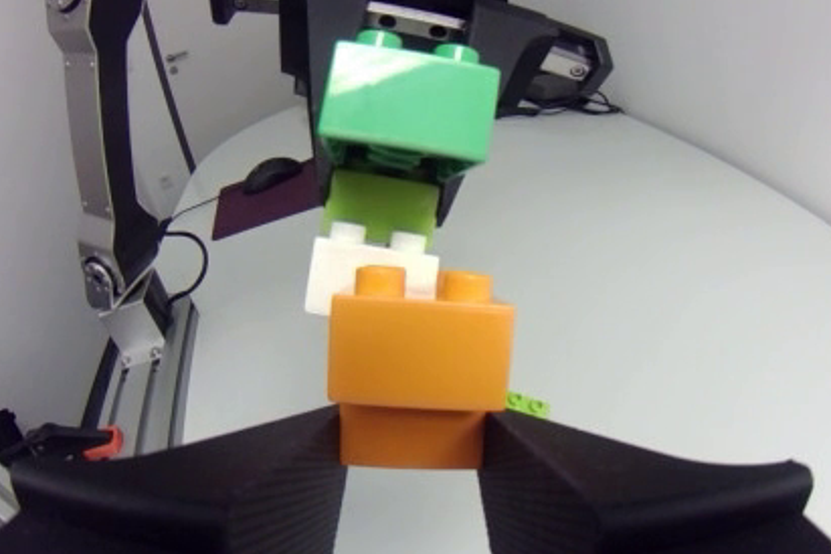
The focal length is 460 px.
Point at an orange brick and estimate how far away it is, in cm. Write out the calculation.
Location: (421, 352)
Endpoints: (331, 333), (510, 345)
Apparent size = √((510 − 331)² + (345 − 333)²) = 179 px
True size ≈ 3.6 cm
Distance = focal length × true size ÷ apparent size = 460 × 3.6 ÷ 179 = 9.3 cm
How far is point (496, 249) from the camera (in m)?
0.537
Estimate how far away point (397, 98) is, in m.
0.078
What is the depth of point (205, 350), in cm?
46.6
